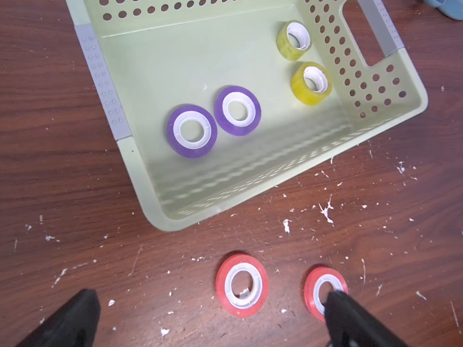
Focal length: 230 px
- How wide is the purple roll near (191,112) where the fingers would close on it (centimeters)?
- 5.4 cm
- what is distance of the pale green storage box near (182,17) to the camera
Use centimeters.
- 27.0 cm
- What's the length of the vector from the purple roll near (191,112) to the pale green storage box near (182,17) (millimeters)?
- 115 mm
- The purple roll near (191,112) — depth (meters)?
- 0.247 m
